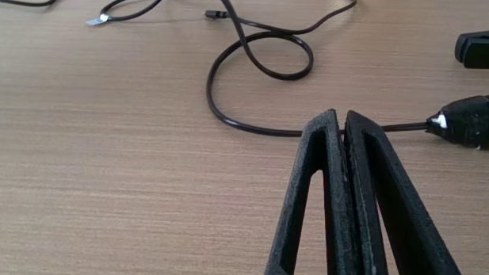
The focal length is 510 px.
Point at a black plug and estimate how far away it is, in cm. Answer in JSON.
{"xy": [471, 122], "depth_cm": 29.1}
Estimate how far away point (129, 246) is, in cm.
24.3
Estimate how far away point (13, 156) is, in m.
0.295
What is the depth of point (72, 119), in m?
0.322
